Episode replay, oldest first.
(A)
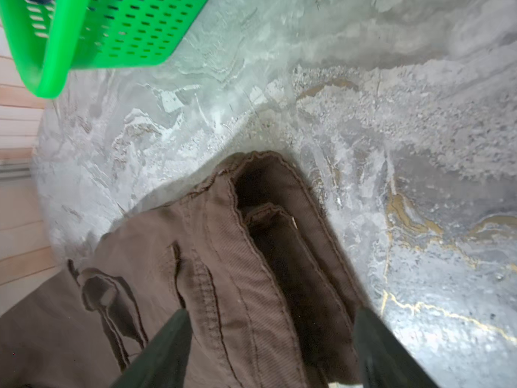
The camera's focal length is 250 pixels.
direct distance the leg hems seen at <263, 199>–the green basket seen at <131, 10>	14.1 cm
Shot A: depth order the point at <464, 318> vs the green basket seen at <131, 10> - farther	the green basket seen at <131, 10>
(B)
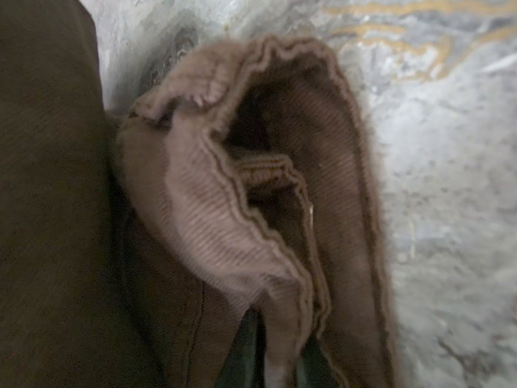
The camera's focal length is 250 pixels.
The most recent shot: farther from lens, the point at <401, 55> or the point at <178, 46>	the point at <178, 46>
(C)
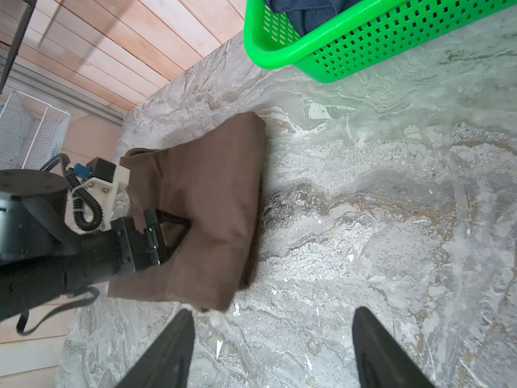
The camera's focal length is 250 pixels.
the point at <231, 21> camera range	47.4 cm
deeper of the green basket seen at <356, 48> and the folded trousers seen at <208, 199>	the folded trousers
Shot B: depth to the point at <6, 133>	6.6 cm
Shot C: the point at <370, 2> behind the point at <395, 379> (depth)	9.8 cm
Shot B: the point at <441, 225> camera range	6.1 cm
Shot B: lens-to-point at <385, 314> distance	7.4 cm
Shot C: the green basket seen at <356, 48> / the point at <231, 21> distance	34.5 cm
